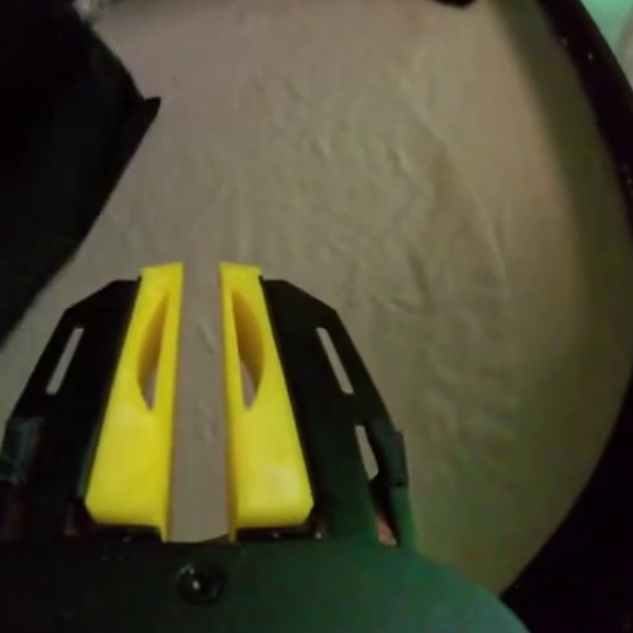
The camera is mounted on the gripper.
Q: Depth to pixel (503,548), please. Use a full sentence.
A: From where the picture was taken, pixel (503,548) is about 9.1 inches away.
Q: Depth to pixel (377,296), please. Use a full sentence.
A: From where the picture was taken, pixel (377,296) is about 10.5 inches away.
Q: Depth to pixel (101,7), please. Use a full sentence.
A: From where the picture was taken, pixel (101,7) is about 13.4 inches away.
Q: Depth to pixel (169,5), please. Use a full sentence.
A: From where the picture was taken, pixel (169,5) is about 13.2 inches away.
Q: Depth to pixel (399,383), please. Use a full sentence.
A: From where the picture was taken, pixel (399,383) is about 10.0 inches away.
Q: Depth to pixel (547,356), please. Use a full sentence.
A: From where the picture was taken, pixel (547,356) is about 9.9 inches away.
